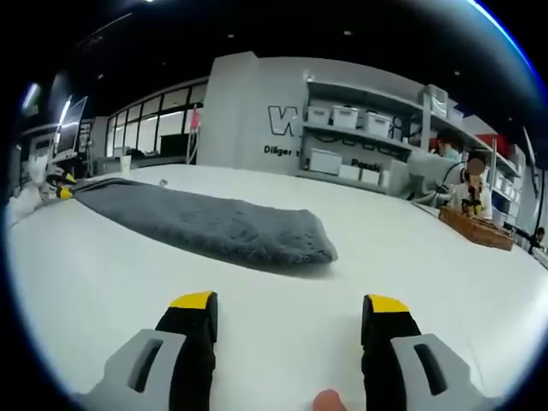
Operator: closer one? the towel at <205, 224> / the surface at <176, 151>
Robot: The towel at <205, 224>.
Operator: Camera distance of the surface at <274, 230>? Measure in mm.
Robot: 228 millimeters.
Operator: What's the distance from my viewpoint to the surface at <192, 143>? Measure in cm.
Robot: 254.7 centimeters.
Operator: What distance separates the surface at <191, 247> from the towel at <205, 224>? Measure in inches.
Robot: 1.6 inches.
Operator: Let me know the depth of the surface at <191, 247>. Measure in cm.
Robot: 18.1 centimeters.
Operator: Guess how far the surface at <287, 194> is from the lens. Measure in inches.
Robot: 19.3 inches.
